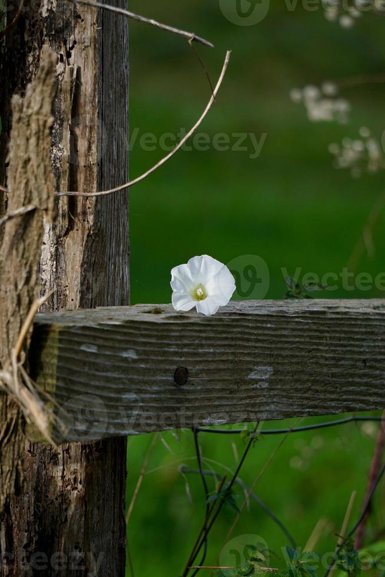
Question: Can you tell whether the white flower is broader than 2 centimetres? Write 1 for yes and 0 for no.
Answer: 1

